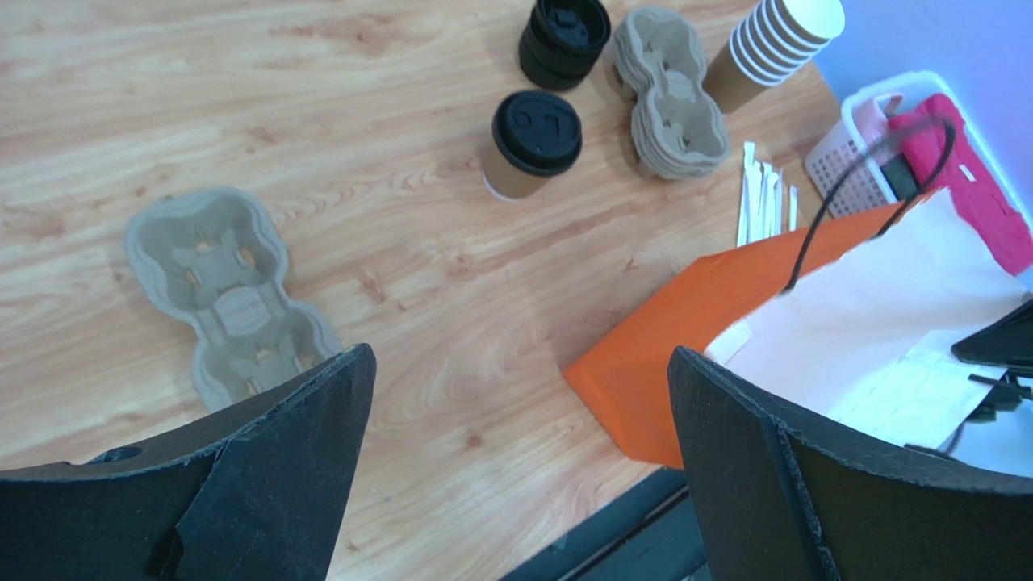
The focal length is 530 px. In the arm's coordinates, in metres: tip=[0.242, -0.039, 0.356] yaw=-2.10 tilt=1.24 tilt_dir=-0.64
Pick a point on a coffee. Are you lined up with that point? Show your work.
Coffee: pixel (533, 152)
Where the gripper would land if lowered straight down: (401, 442)
Offset right in the picture ~ 0.082 m
Offset up in the picture ~ 0.247 m
Picture right, in the arm's axes = (cos(yaw), sin(yaw)) = (cos(-2.10), sin(-2.10)) = (-0.505, -0.863)
Picture up, in the arm's axes = (-sin(yaw), cos(yaw)) = (0.863, -0.505)
Move = offset right * picture right + offset up * picture up = 0.082 * (-0.505, -0.863) + 0.247 * (0.863, -0.505) = (0.172, -0.196) m
Goal = tip + move = (0.242, -0.039) + (0.172, -0.196) = (0.414, -0.235) m
Length of the move = sqrt(0.172**2 + (-0.196)**2) = 0.261 m
Lined up (within 0.02 m)? 0.261 >= 0.02, so no
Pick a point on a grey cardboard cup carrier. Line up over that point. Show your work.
Grey cardboard cup carrier: pixel (206, 251)
Where the gripper would land if lowered straight down: (401, 442)
Offset right in the picture ~ -0.182 m
Offset up in the picture ~ 0.151 m
Picture right, in the arm's axes = (cos(yaw), sin(yaw)) = (cos(-2.10), sin(-2.10)) = (-0.505, -0.863)
Picture up, in the arm's axes = (-sin(yaw), cos(yaw)) = (0.863, -0.505)
Move = offset right * picture right + offset up * picture up = -0.182 * (-0.505, -0.863) + 0.151 * (0.863, -0.505) = (0.222, 0.081) m
Goal = tip + move = (0.242, -0.039) + (0.222, 0.081) = (0.464, 0.042) m
Length of the move = sqrt(0.222**2 + 0.081**2) = 0.236 m
Lined up before the move (within 0.02 m)? 0.236 >= 0.02, so no
